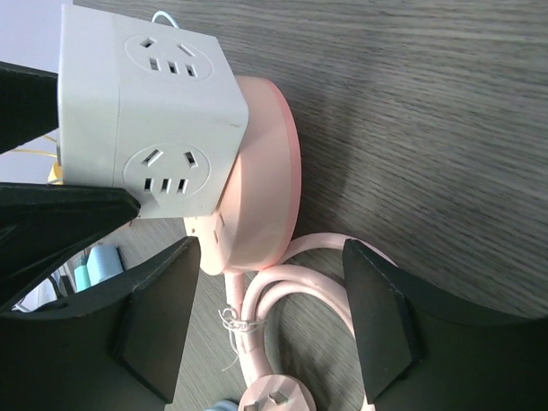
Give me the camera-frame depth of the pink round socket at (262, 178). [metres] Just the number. 0.137
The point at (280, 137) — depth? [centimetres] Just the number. 14.0
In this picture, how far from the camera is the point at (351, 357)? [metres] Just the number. 0.161
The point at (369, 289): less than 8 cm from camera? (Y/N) N
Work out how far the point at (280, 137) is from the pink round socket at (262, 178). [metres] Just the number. 0.018
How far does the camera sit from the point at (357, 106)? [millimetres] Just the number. 158
